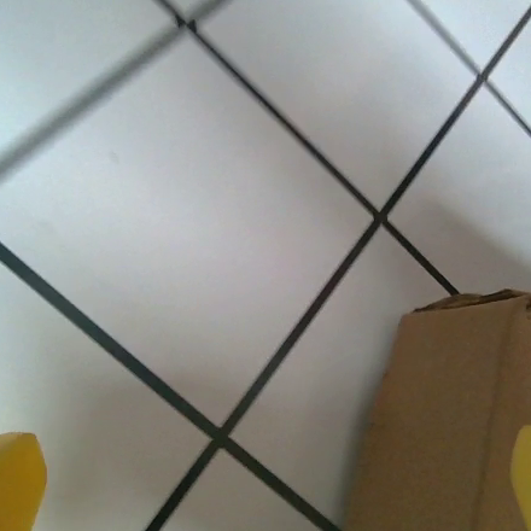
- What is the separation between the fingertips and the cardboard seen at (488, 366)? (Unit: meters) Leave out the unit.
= 0.068
